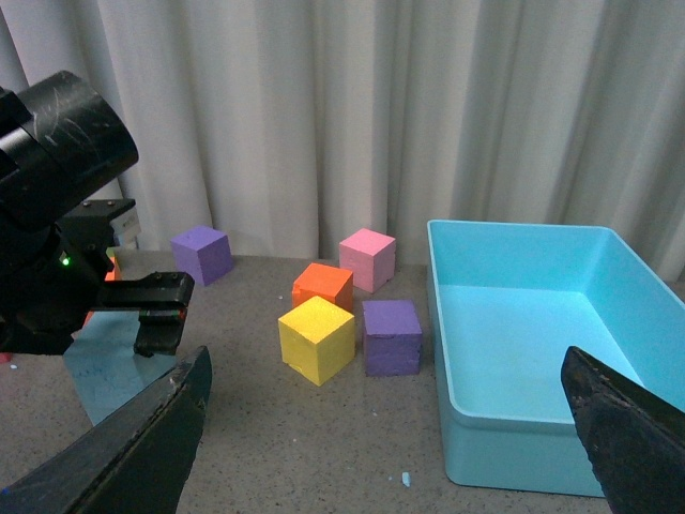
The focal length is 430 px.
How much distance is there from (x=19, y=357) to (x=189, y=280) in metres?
0.346

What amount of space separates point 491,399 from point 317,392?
180 millimetres

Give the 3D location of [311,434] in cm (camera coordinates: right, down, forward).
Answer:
(-2.9, 16.4, 40.4)

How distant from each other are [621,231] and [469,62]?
338mm

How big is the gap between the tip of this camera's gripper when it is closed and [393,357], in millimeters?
362

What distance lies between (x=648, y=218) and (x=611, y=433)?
689 mm

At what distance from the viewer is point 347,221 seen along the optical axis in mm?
667

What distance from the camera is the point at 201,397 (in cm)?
9.4

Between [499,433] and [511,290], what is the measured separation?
33.7cm

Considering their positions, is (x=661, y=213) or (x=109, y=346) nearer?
(x=109, y=346)

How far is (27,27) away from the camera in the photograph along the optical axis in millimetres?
523

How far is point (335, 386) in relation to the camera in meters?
0.455

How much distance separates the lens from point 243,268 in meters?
0.666

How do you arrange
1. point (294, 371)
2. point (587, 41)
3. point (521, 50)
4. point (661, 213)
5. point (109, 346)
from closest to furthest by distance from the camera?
point (109, 346) < point (294, 371) < point (587, 41) < point (521, 50) < point (661, 213)

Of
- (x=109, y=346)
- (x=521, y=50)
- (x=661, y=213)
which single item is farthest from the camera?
(x=661, y=213)

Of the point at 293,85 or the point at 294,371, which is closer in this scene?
the point at 294,371

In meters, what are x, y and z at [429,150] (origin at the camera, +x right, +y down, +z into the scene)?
(0.127, -0.164, 0.623)

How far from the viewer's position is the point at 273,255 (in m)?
0.697

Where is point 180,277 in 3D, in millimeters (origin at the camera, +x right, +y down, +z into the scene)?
(-115, 11, 300)

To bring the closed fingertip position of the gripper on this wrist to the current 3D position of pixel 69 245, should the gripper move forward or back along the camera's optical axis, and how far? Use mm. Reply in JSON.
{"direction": "forward", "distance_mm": 158}

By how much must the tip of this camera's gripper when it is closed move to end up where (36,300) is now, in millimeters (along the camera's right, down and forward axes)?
(-187, 0, 146)

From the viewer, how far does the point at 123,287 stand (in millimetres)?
291

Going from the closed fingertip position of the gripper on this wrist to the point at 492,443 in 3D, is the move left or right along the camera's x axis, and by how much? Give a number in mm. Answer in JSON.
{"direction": "right", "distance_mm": 104}

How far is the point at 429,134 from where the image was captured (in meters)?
0.613

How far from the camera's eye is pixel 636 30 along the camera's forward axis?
533mm

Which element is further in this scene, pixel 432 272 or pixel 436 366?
pixel 432 272

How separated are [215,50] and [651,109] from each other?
57.1 cm
